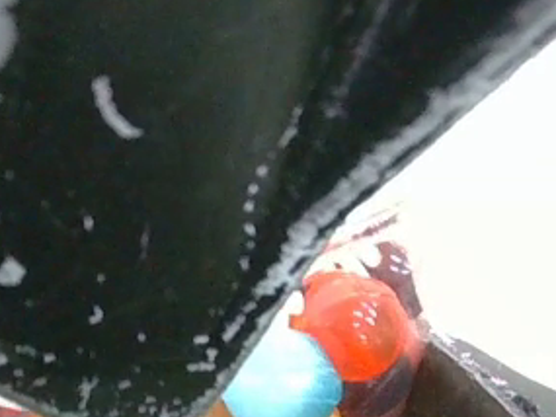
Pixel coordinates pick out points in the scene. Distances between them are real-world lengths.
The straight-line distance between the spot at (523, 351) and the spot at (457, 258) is 2.5 centimetres.
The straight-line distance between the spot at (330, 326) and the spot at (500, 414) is 2.6 centimetres.
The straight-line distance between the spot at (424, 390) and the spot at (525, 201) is 7.0 centimetres.
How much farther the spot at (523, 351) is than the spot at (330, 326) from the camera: 6.5 centimetres.
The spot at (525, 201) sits 18.4 centimetres from the camera.
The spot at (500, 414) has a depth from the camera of 10.0 centimetres.
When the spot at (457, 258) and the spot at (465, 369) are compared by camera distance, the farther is the spot at (457, 258).
